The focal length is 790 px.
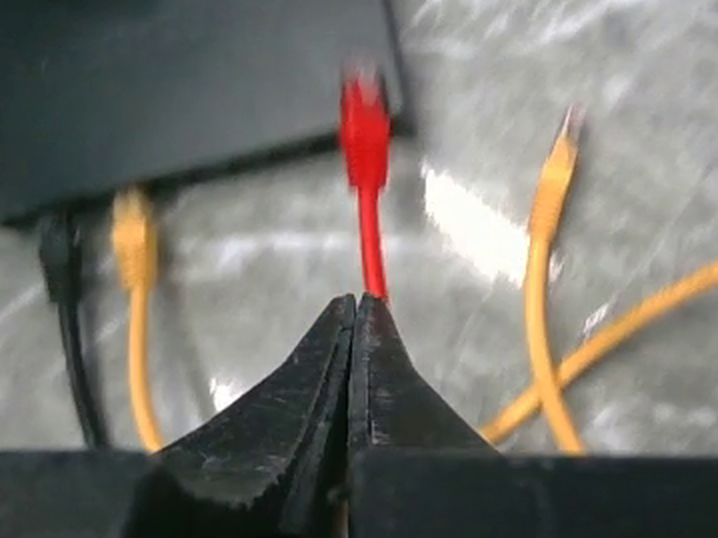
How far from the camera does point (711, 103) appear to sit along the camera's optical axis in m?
0.244

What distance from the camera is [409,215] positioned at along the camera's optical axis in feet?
0.866

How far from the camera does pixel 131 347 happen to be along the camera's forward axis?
10.17 inches

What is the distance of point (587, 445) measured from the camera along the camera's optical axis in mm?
240

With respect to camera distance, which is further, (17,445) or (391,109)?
(17,445)

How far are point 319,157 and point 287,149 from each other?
0.065 ft

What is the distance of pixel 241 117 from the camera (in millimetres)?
257

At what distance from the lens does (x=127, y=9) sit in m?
0.274

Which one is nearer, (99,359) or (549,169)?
(549,169)

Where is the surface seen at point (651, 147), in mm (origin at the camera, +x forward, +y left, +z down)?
(246, -93, -39)

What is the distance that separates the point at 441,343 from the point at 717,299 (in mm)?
86

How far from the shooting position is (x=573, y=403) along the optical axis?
0.795ft

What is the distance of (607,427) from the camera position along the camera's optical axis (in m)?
0.239

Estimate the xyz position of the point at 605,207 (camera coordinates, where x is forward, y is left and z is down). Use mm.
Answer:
(248, -78, -20)

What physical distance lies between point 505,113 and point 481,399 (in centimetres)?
9.4

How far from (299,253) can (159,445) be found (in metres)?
0.076

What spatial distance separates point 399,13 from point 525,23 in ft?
0.146

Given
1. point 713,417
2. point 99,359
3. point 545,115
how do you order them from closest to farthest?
point 713,417
point 545,115
point 99,359

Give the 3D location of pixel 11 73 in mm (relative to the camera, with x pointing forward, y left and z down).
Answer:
(282, 125, -70)

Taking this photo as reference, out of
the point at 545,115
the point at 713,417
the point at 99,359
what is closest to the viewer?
the point at 713,417

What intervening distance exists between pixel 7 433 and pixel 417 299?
0.157m

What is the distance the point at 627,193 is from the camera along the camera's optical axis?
0.247 meters

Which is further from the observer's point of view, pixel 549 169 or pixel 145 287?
pixel 145 287
